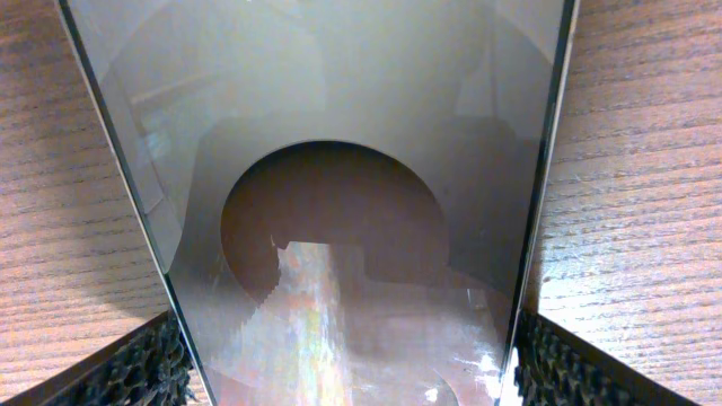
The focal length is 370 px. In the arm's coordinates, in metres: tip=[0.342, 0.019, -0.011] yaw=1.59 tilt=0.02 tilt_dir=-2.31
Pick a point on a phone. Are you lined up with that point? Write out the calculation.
Phone: at (332, 128)
Where the gripper would land: (359, 333)
Error right in the image ≈ -0.006 m
Error up in the image ≈ 0.054 m
Image right, in the arm's axes = (cos(yaw), sin(yaw)) = (cos(1.59), sin(1.59)) = (-0.019, 1.000)
Image up, in the arm's axes = (-sin(yaw), cos(yaw)) = (-1.000, -0.019)
Move = error right · image right + error up · image up = -0.006 · (-0.019, 1.000) + 0.054 · (-1.000, -0.019) = (-0.054, -0.007) m
New position = tip + move = (0.342, 0.019) + (-0.054, -0.007) = (0.288, 0.012) m
Distance to move = √((-0.054)² + (-0.007)²) = 0.054 m
Lined up (within 0.02 m)? 0.054 ≥ 0.02, so no
